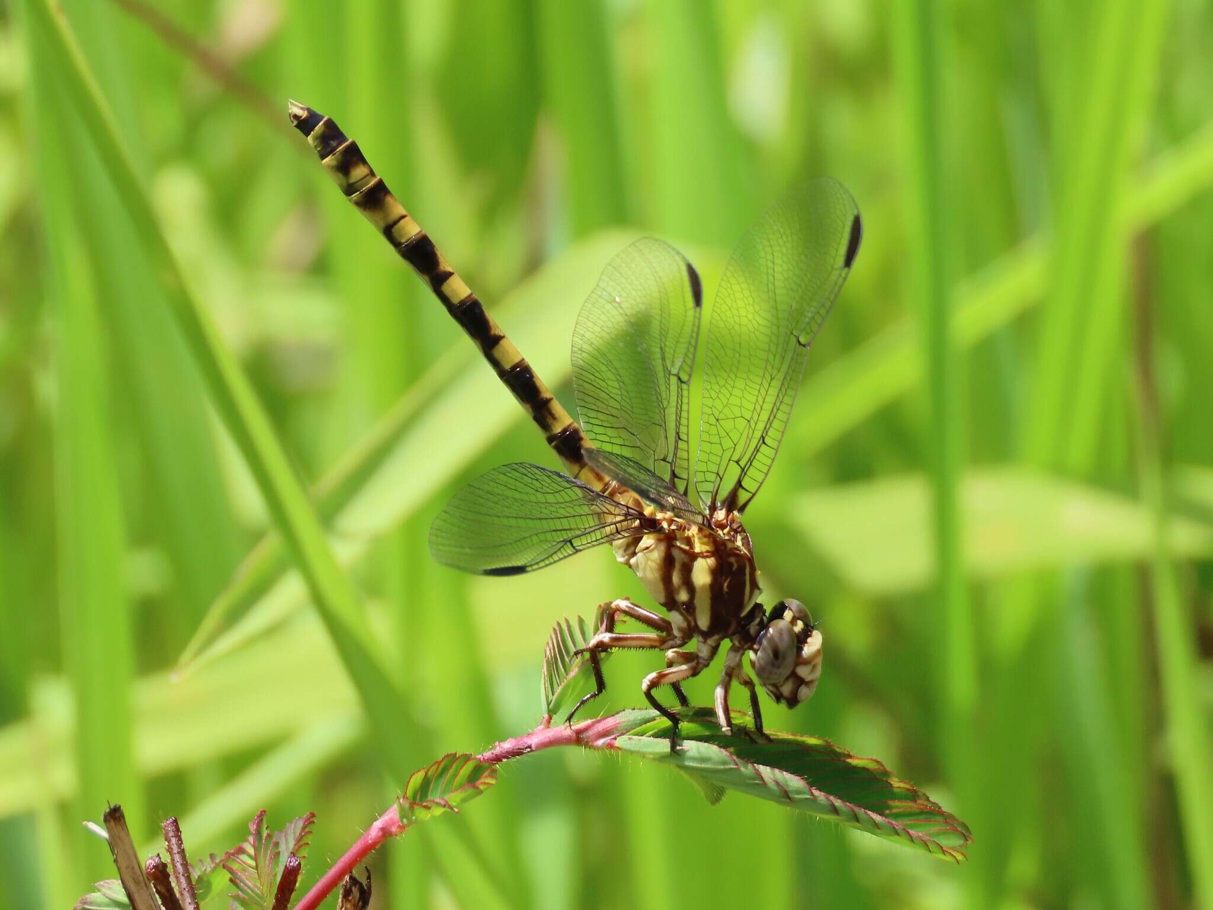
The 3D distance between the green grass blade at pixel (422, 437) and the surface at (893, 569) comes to 2 in.
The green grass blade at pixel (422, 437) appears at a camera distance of 6 in.
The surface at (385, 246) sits 7 in from the camera.
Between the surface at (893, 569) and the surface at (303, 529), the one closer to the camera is the surface at (303, 529).
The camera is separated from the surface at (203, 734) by 7 in.
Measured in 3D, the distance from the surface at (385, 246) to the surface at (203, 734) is 2 in.
